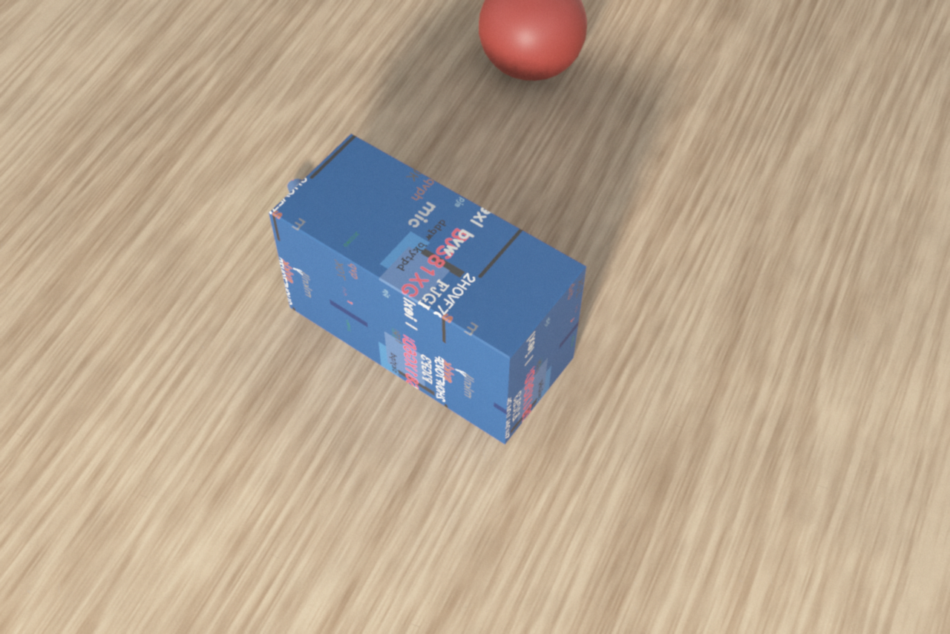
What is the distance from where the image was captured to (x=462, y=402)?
0.630 metres

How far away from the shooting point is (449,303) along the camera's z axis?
57.9cm

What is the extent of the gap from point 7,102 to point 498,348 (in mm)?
405

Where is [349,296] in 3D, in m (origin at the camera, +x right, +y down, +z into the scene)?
(-0.065, -0.011, 0.622)

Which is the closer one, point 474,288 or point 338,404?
point 474,288

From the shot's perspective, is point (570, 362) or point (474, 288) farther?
point (570, 362)

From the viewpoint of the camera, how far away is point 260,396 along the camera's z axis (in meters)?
0.651

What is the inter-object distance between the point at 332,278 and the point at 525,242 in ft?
0.335

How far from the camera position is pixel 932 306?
0.686 meters

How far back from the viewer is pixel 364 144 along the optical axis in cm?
63.5

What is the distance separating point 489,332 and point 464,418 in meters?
0.088

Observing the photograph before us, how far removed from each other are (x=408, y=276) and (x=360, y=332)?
0.072m

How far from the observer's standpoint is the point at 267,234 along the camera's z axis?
2.338 feet

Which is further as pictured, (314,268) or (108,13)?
(108,13)

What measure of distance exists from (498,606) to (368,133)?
1.051 feet

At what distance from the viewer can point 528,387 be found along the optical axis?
24.26 inches

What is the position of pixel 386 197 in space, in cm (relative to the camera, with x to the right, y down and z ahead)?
(-4.6, -6.2, 61.5)

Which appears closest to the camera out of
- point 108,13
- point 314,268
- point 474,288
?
point 474,288

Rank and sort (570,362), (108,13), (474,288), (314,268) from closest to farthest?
1. (474,288)
2. (314,268)
3. (570,362)
4. (108,13)

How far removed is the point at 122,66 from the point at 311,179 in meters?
0.243

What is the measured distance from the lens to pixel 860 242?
0.711m

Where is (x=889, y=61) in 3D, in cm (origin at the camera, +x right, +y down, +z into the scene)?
(27.6, -17.0, 79.5)

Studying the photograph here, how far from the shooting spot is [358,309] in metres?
0.627
